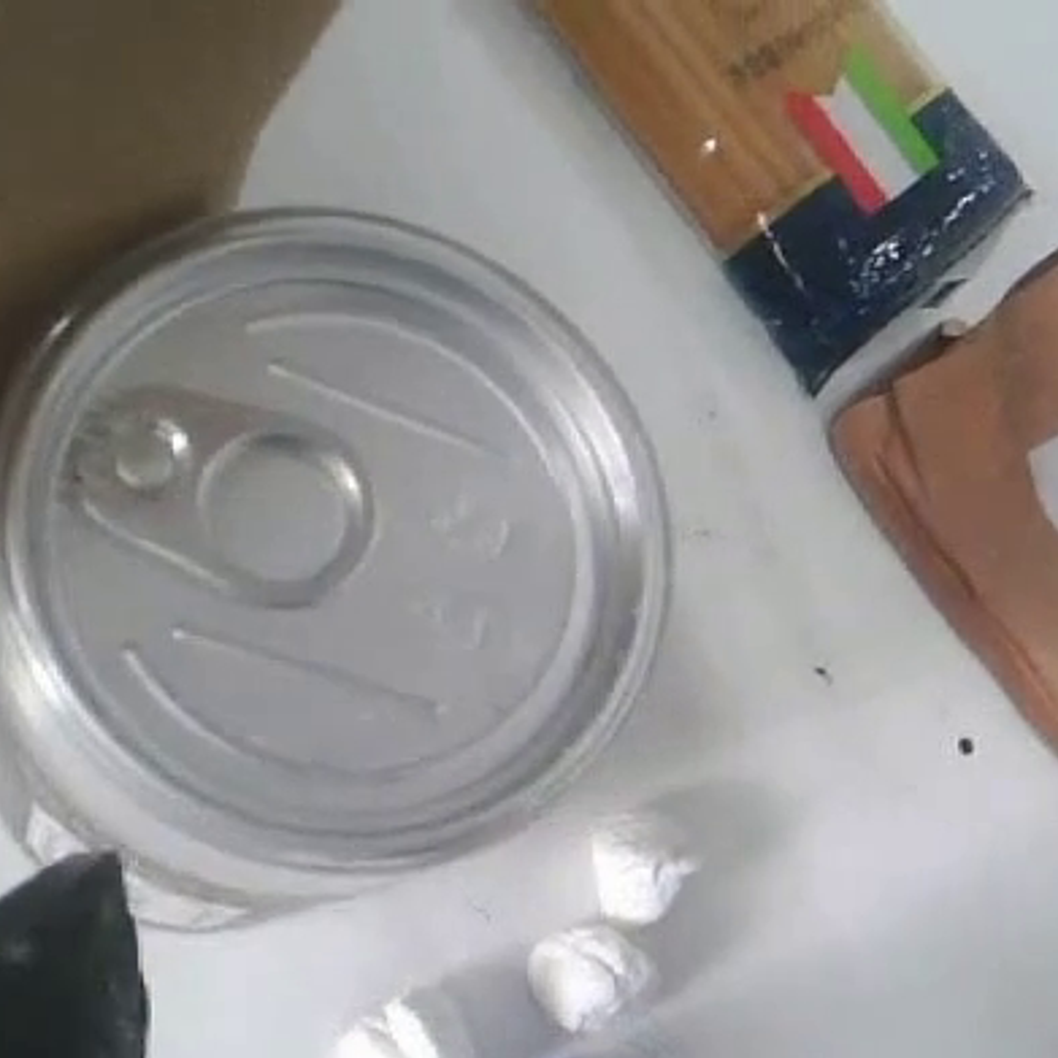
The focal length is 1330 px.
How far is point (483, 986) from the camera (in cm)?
25.7
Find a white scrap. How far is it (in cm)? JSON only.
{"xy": [593, 975], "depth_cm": 25.5}
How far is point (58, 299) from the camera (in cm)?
15.4
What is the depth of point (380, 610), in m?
0.146
